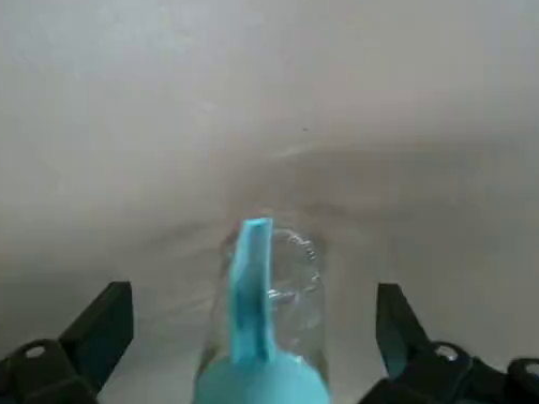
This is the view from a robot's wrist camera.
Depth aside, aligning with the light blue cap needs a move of 0 centimetres right and 4 centimetres down.
